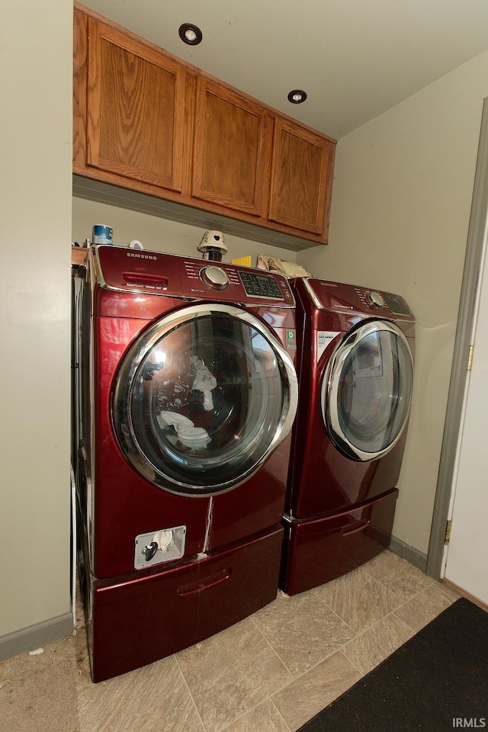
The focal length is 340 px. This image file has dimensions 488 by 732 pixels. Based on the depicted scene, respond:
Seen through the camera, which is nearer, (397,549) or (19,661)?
(19,661)

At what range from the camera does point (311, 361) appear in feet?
4.32

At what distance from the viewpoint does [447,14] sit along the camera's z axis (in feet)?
4.31

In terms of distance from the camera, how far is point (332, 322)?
134 centimetres

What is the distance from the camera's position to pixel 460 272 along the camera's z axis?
1.58 metres

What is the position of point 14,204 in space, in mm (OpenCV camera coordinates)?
(-689, -485, 1021)

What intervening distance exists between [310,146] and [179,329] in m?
1.76

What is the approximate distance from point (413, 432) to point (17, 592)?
5.91ft

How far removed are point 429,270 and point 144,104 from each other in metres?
1.55

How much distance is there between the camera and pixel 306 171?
6.85 feet

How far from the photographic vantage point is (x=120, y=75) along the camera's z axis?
1457 millimetres

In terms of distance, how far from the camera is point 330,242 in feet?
7.38

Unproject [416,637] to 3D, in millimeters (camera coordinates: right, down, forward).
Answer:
(675, 1062, 1326)

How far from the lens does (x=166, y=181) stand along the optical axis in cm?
162

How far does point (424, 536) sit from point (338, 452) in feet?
2.47

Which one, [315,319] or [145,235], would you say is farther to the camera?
[145,235]

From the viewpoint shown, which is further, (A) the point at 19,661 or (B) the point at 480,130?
(B) the point at 480,130

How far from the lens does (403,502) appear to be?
179 cm

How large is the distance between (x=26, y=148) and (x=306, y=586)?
76.6 inches

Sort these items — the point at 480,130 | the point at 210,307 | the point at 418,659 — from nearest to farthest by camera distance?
the point at 210,307, the point at 418,659, the point at 480,130

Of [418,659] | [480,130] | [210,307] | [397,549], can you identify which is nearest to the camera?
[210,307]

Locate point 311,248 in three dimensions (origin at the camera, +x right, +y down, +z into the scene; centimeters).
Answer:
(48, -83, 242)

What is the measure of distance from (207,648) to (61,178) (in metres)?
1.69
